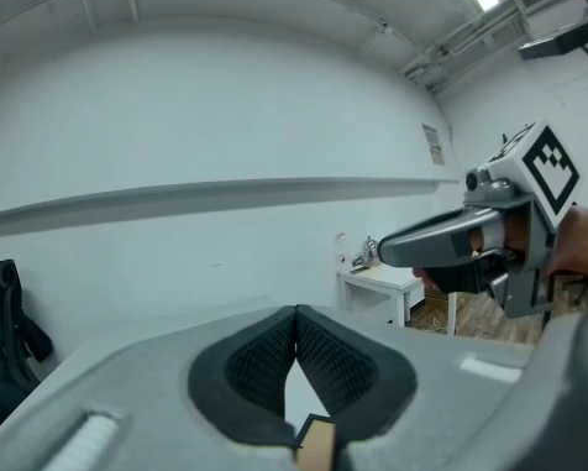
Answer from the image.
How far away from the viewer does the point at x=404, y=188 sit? That's 71.7 in.
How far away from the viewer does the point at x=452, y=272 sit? That's 6.0 in.
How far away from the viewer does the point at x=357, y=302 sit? That's 59.9 in.
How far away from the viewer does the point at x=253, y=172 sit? That's 41.9 in.
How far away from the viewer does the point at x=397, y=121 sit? That's 65.4 in.
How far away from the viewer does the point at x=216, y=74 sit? That's 38.5 in.
